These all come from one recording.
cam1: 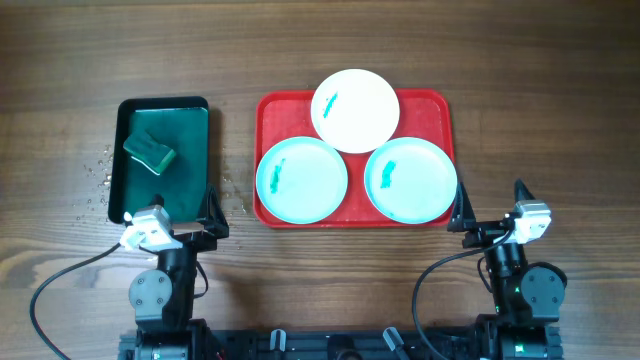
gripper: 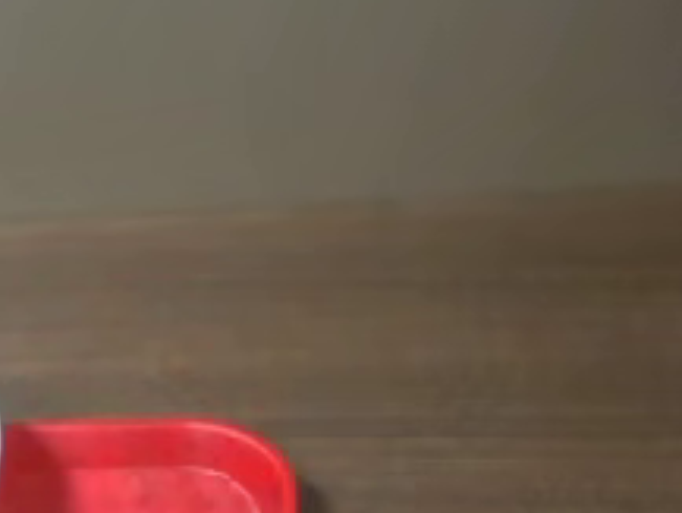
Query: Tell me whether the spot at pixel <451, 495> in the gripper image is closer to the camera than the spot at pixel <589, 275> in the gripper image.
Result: Yep.
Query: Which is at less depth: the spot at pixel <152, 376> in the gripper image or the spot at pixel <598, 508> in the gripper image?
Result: The spot at pixel <598, 508> in the gripper image sits closer.
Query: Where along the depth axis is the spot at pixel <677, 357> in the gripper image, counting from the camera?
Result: That's 46cm.
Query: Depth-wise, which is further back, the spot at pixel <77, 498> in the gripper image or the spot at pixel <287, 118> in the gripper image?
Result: My answer is the spot at pixel <287, 118> in the gripper image.
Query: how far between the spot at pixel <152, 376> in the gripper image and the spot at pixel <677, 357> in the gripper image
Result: About 23cm.
